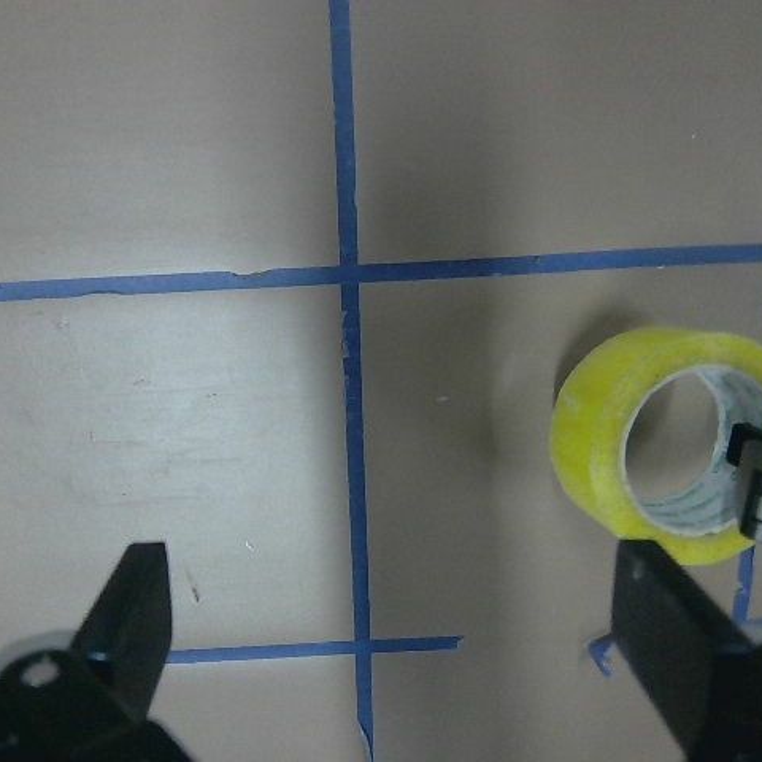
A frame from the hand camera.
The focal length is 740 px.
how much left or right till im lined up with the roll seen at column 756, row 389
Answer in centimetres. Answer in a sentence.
Relative to the jaws, the side-to-side position of the roll is 18.2 cm to the right.
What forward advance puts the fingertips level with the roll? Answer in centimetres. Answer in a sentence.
The axial distance from the jaws to the roll is 19.8 cm.
